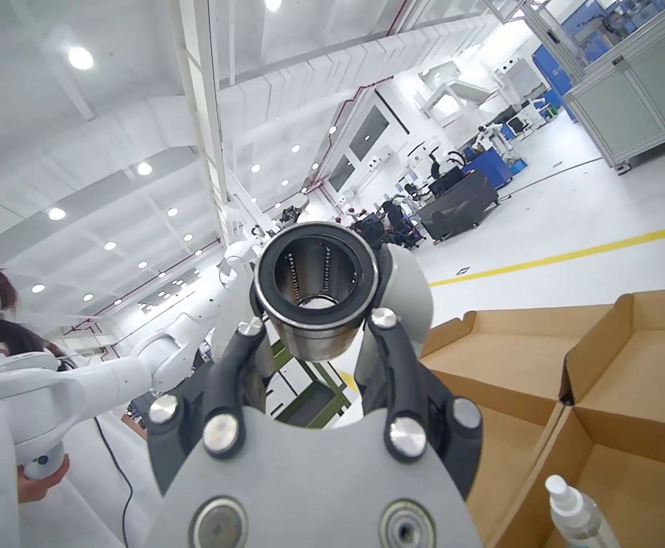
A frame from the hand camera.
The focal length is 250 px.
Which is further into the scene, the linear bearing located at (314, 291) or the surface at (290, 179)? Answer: surface at (290, 179)
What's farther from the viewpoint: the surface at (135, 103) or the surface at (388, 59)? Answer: surface at (388, 59)
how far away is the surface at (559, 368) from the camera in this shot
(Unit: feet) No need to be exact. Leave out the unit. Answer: 1
